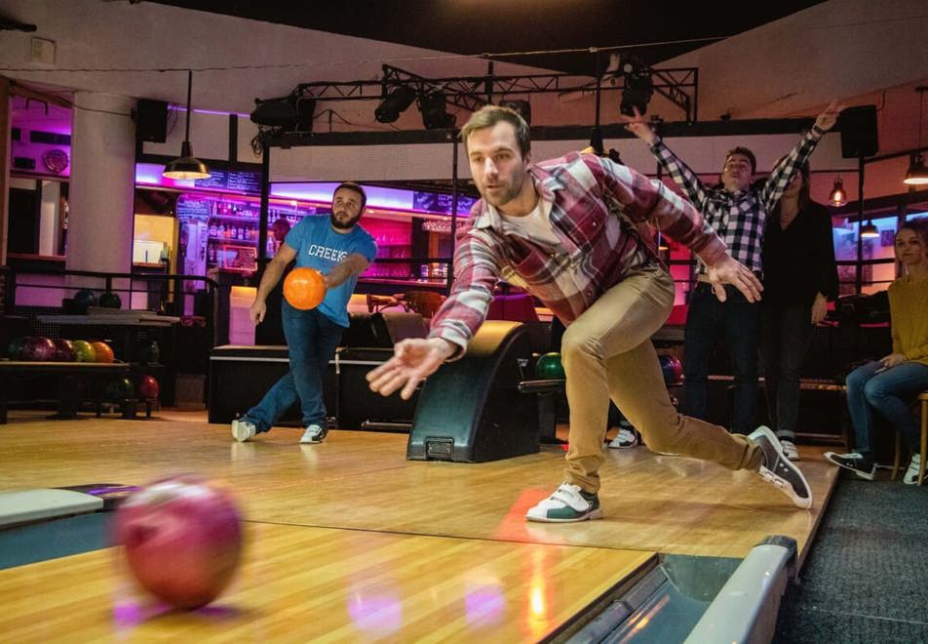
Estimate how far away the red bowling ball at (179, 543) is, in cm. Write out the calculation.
Endpoints: (180, 475), (180, 610)
Real size ≈ 21.7 cm
Size in the image = 610 - 475 = 135 px
Focal length ≈ 950 px
Distance from the camera = focal length · real size / size in the image = 950 · 21.7 / 135 = 152.7 cm
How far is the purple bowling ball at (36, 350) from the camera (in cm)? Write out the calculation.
Endpoints: (21, 349), (56, 349)
Real size ≈ 24.6 cm
Size in the image = 56 - 21 = 35 px
Distance from the camera = focal length · real size / size in the image = 950 · 24.6 / 35 = 667.7 cm
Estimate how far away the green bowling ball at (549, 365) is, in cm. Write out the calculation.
Endpoints: (534, 368), (563, 368)
Real size ≈ 15.5 cm
Size in the image = 563 - 534 = 29 px
Distance from the camera = focal length · real size / size in the image = 950 · 15.5 / 29 = 507.8 cm
